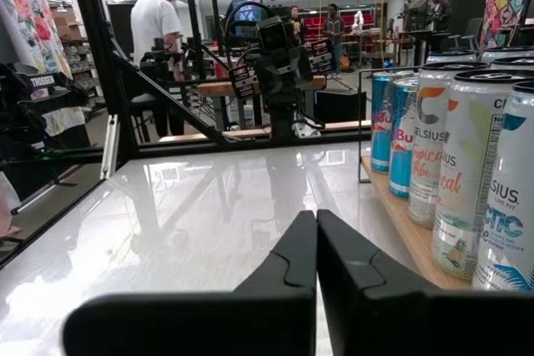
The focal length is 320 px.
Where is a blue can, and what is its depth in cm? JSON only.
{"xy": [404, 86], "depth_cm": 33.8}
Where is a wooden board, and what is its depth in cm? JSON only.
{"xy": [415, 234], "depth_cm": 31.4}
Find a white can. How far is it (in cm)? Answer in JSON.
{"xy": [437, 73], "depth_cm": 27.7}
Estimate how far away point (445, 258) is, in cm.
25.7
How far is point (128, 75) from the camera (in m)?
0.69
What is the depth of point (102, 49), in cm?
65.1
